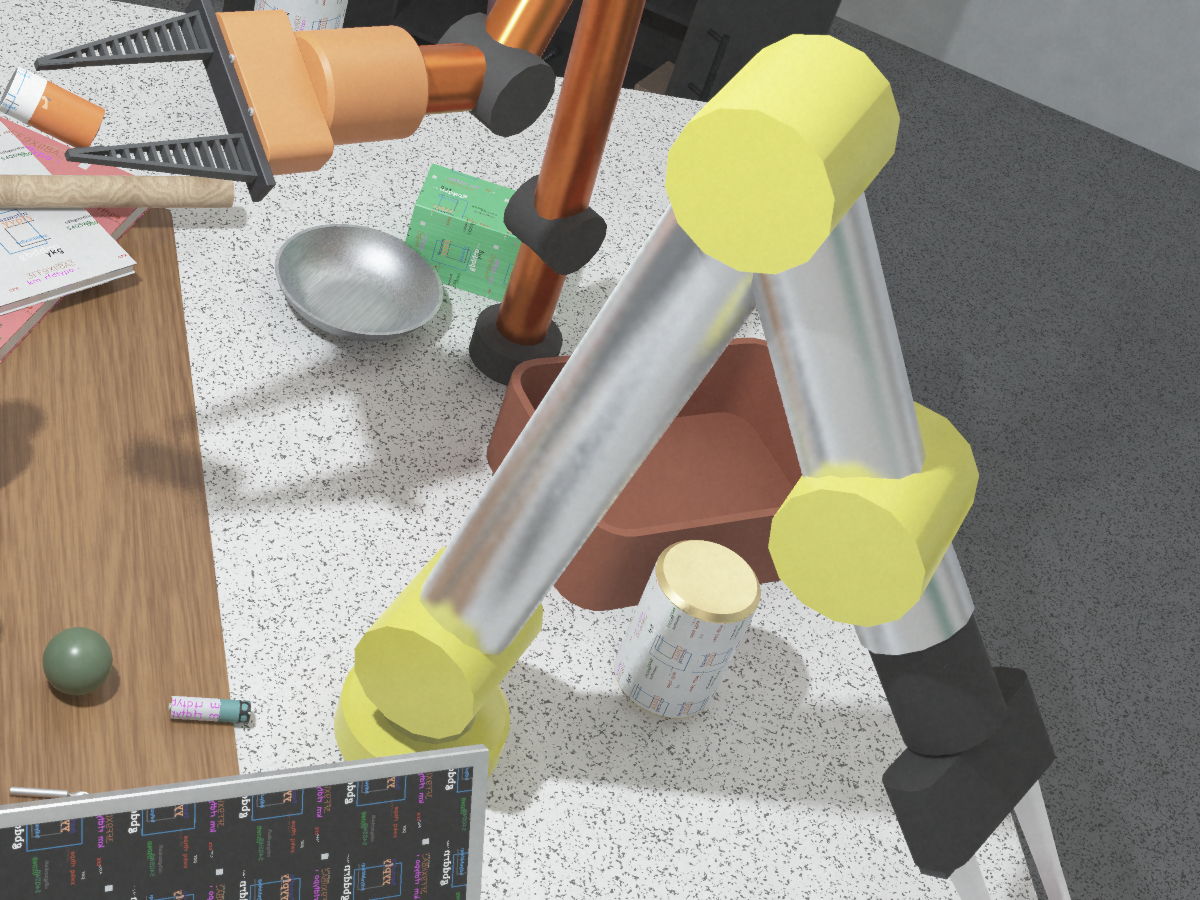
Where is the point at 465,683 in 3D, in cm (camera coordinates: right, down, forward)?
(-8.0, 14.0, 120.0)

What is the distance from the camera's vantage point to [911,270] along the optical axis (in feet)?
11.316

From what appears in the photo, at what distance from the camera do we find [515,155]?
6.008ft

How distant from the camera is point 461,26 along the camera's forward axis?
4.086 ft

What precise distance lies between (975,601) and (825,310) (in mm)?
1983

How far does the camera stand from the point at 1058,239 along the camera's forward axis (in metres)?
3.652

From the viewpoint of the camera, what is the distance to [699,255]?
977mm

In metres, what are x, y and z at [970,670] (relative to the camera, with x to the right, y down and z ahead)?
(0.198, 0.118, 1.072)

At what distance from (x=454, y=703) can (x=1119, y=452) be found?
222.9 cm

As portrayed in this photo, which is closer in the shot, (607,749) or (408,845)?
(408,845)

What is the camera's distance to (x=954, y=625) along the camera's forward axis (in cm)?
105.9

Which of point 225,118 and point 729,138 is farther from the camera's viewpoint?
point 225,118

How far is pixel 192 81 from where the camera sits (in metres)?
1.777

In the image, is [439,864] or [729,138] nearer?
[729,138]

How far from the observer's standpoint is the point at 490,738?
4.235ft

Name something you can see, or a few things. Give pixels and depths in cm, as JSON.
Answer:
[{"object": "ball", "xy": [77, 661], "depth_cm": 123.9}, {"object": "bowl", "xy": [358, 282], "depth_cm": 163.3}]

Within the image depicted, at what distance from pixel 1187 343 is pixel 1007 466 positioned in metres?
0.596

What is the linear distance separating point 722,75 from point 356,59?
5.599ft
